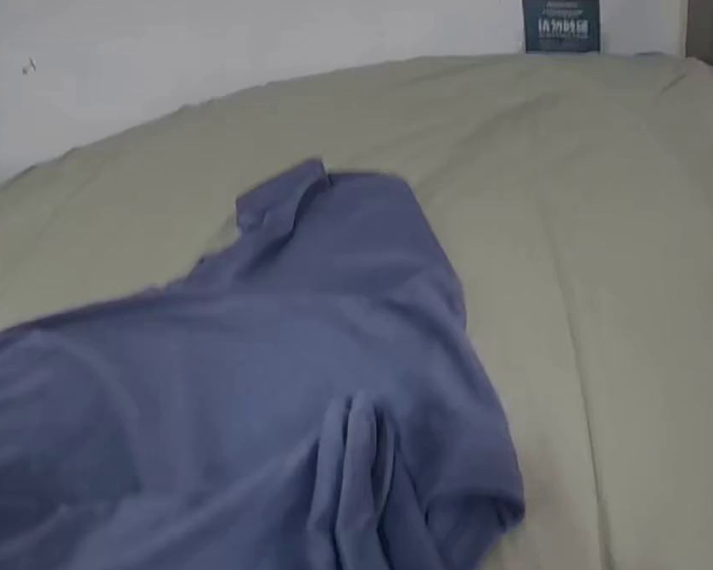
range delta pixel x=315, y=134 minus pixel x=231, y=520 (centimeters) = 41.2
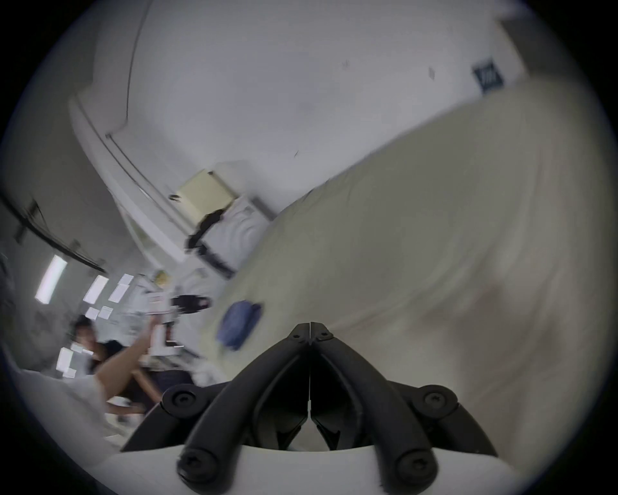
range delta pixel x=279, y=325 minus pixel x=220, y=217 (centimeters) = -87.7
